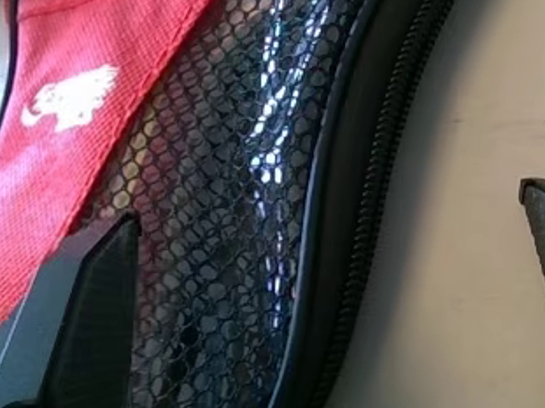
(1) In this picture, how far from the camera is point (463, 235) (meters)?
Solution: 0.136 m.
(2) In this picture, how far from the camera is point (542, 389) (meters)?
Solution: 0.120 m.
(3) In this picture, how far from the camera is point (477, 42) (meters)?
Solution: 0.146 m.
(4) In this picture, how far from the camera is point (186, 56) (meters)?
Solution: 0.147 m.
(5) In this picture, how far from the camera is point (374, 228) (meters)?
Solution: 0.138 m.
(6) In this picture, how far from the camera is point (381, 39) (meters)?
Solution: 0.131 m.
